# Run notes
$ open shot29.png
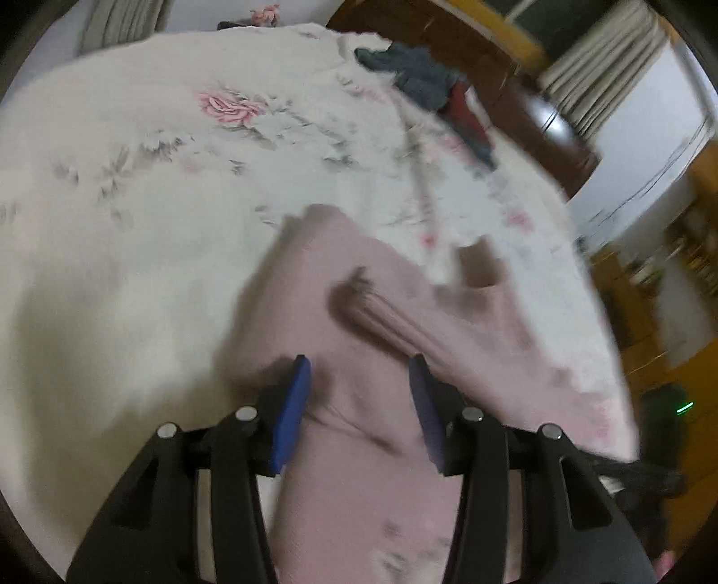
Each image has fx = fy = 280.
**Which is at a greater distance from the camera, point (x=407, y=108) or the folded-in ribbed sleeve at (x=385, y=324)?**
Point (x=407, y=108)

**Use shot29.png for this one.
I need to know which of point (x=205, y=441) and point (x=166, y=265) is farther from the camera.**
Point (x=166, y=265)

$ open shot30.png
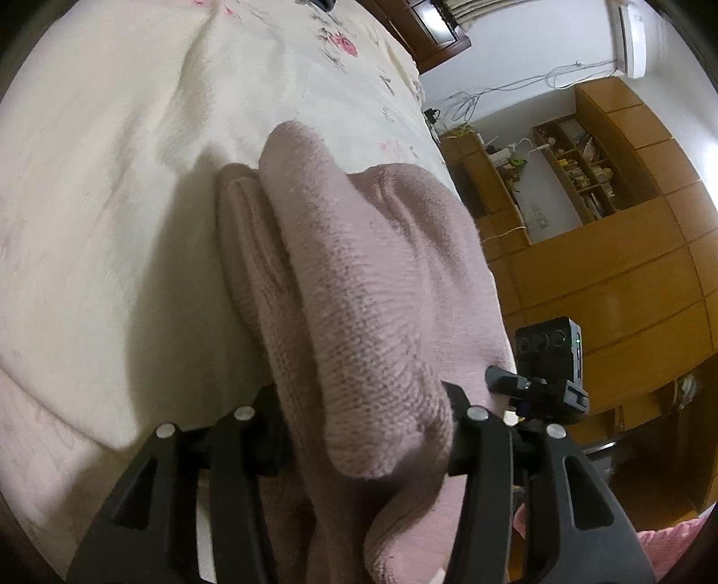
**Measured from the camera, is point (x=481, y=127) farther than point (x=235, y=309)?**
Yes

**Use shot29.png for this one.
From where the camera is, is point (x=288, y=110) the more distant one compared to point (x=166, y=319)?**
Yes

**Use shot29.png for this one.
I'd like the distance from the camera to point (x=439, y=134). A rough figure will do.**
Approximately 63 cm

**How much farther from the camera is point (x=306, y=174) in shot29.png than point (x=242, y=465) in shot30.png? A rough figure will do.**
21 cm

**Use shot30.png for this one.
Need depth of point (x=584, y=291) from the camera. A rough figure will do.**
Approximately 119 cm

